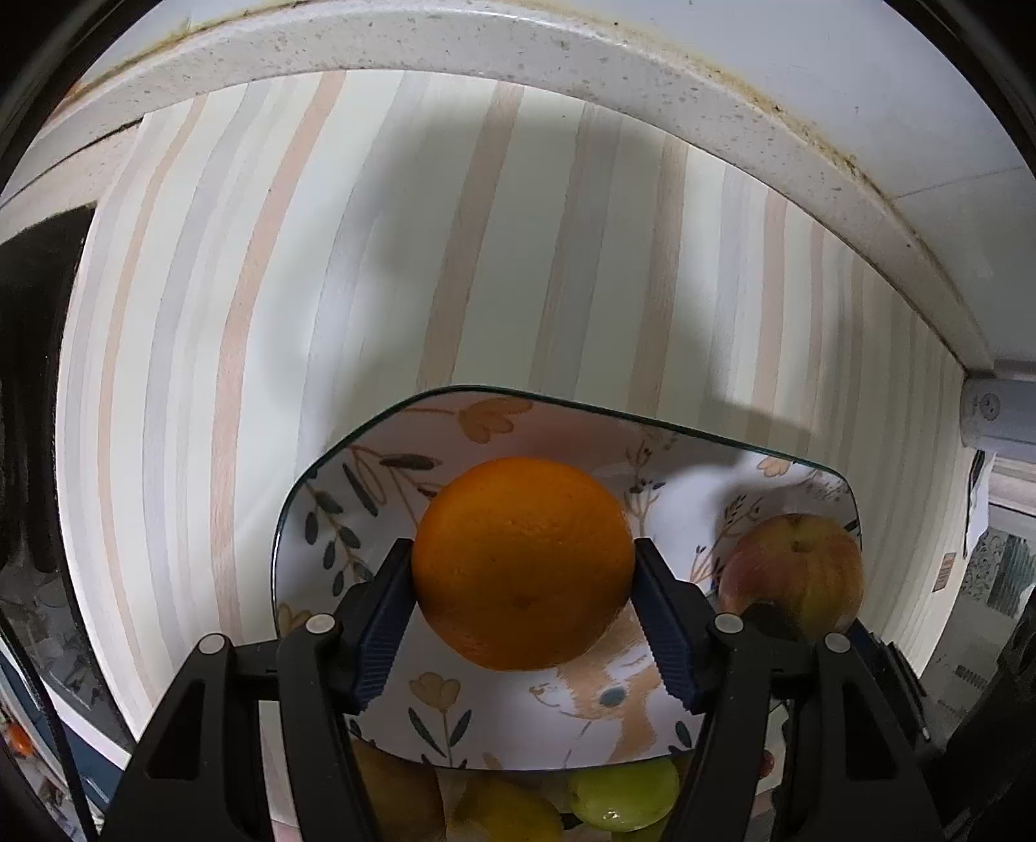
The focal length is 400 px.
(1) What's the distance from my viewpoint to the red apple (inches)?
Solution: 4.3in, roughly.
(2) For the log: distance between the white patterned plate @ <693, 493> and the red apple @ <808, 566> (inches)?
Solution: Straight line: 2.2in.
